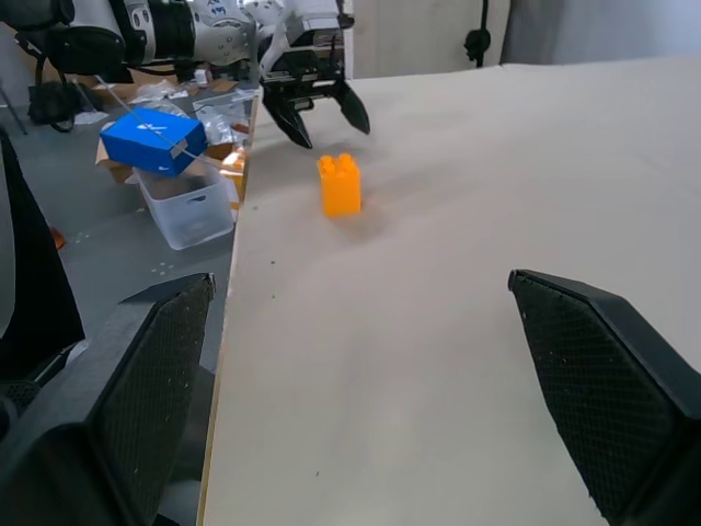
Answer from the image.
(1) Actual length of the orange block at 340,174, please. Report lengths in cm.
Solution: 4.4cm
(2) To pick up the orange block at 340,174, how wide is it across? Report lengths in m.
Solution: 0.030m
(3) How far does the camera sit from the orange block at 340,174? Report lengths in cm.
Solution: 33.4cm
